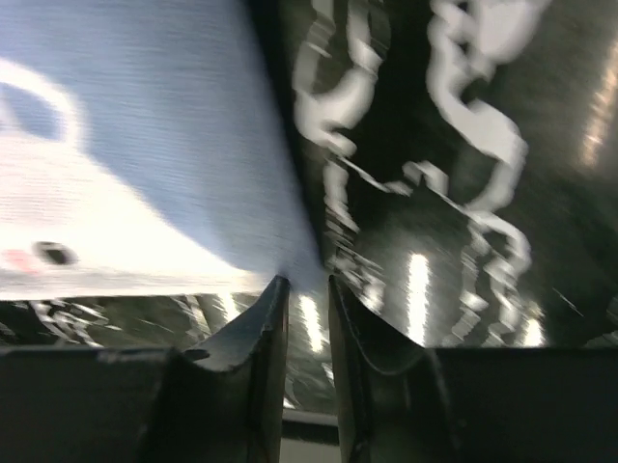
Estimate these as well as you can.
**In terms of depth, which comes first from the camera: the spot at (413, 34) or the spot at (239, 127)? Tell me briefly.**
The spot at (413, 34), by the look of it.

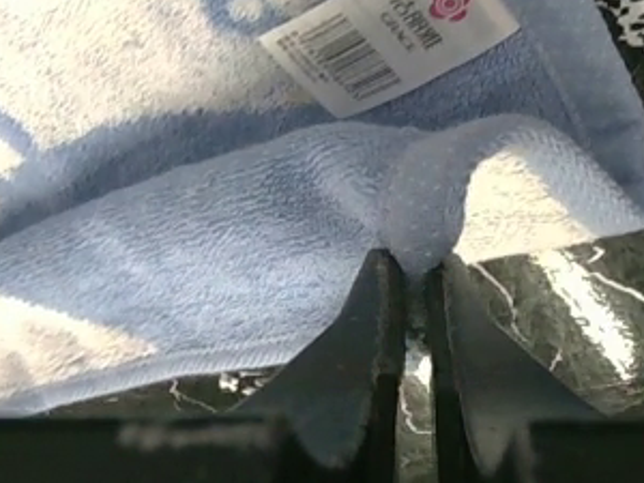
**In terms of depth, which comes first from the camera: the spot at (557, 153) or the spot at (284, 260)? Tell me briefly.**
The spot at (557, 153), by the look of it.

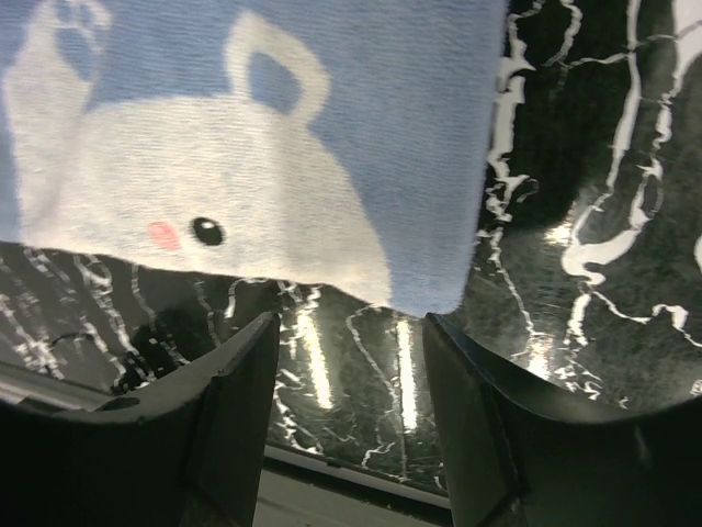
**In terms of depth, which comes first from the camera: the spot at (405, 293) or the spot at (225, 388)? Tell me briefly.**
The spot at (225, 388), by the look of it.

